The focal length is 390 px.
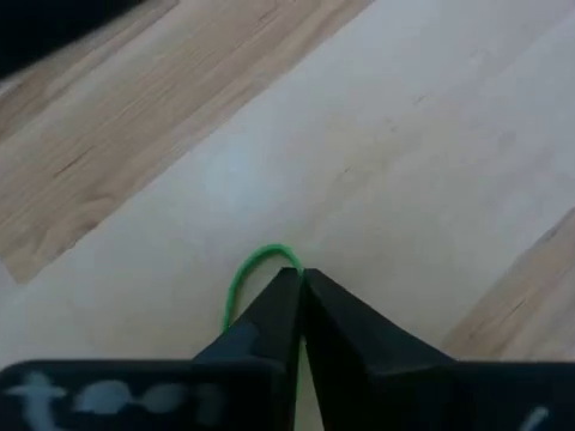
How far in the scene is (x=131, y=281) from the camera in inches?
4.17

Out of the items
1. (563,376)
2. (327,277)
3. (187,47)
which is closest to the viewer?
(563,376)

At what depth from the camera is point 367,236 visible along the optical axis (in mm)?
111

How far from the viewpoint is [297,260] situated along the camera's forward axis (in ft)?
0.352

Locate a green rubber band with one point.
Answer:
(242, 271)

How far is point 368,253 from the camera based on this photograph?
0.110 m

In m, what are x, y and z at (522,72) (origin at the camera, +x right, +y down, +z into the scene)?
(0.072, -0.044, 0.121)

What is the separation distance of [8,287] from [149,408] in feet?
0.316

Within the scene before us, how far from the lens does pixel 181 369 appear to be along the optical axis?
0.117 feet

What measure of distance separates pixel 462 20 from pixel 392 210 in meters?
0.066

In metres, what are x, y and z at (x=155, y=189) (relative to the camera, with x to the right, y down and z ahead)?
(-0.039, -0.008, 0.112)

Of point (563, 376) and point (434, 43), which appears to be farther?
point (434, 43)

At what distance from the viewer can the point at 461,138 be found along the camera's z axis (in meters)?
0.117

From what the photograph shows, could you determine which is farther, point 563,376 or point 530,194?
point 530,194

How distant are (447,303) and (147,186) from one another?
3.59 inches

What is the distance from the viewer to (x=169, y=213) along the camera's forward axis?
11.0 cm

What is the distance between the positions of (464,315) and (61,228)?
0.382 feet

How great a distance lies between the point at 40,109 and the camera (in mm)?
117
